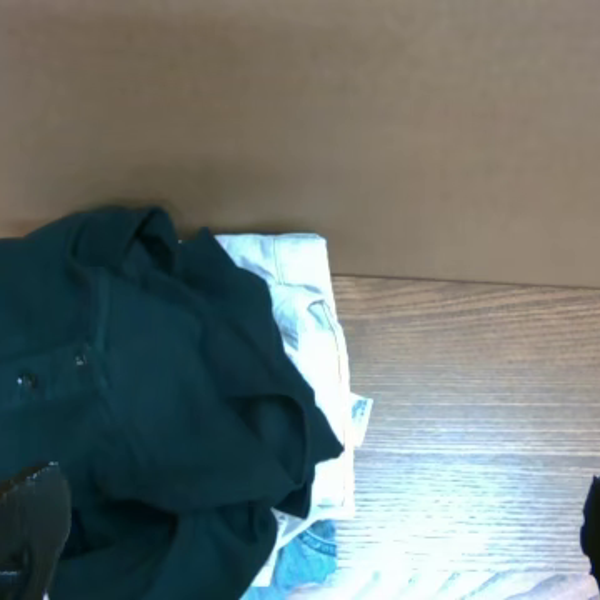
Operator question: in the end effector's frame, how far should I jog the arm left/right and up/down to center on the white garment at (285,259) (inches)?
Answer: Move the gripper 1.3 in to the left and 3.1 in down.
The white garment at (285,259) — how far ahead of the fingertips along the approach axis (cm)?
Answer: Around 30.6 cm to go.
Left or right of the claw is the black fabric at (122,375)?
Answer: I'm going with left.
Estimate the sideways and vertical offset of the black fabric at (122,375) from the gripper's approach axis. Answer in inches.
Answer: The in-plane displacement from the gripper axis to the black fabric at (122,375) amounts to 4.6 in to the left and 3.9 in down.
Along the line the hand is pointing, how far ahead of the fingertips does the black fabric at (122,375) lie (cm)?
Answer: That'd be 18.4 cm.
